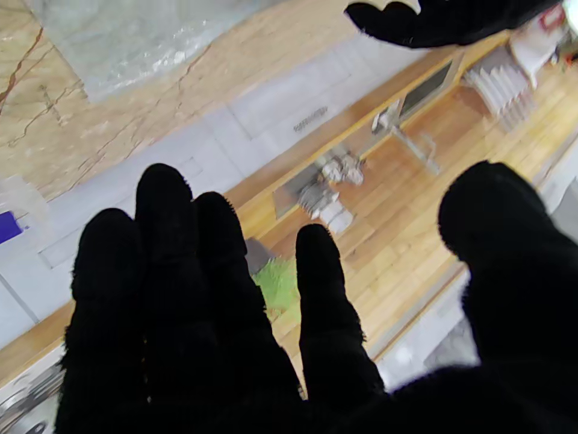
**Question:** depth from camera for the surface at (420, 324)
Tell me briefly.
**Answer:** The estimated depth of the surface at (420, 324) from the camera is 0.523 meters.

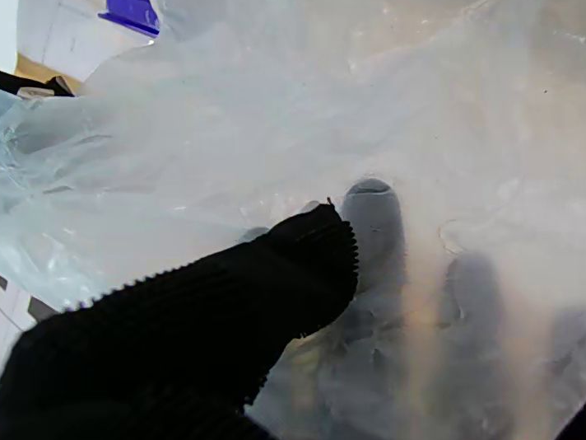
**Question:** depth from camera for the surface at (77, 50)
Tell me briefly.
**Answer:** The estimated depth of the surface at (77, 50) from the camera is 1.011 meters.

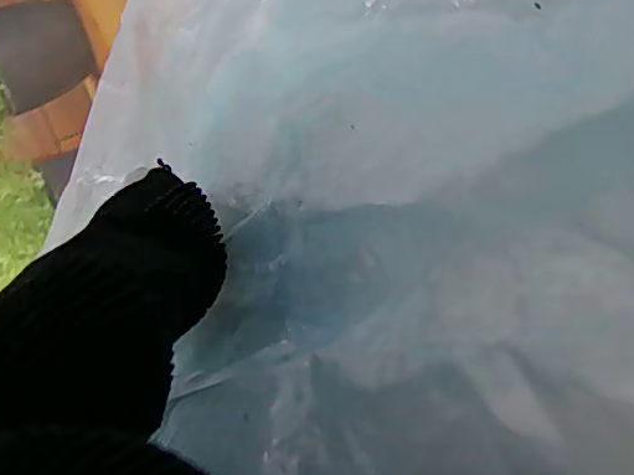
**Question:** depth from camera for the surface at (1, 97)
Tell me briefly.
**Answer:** The estimated depth of the surface at (1, 97) from the camera is 0.348 meters.

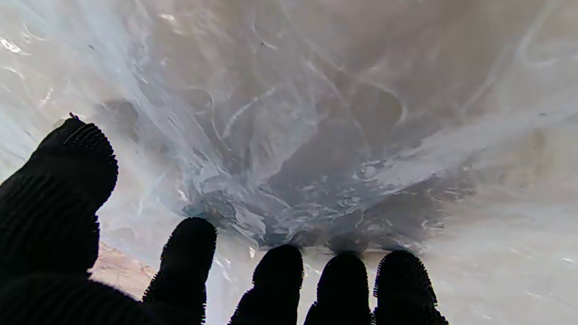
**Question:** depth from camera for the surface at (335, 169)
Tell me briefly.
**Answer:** The estimated depth of the surface at (335, 169) from the camera is 0.113 meters.

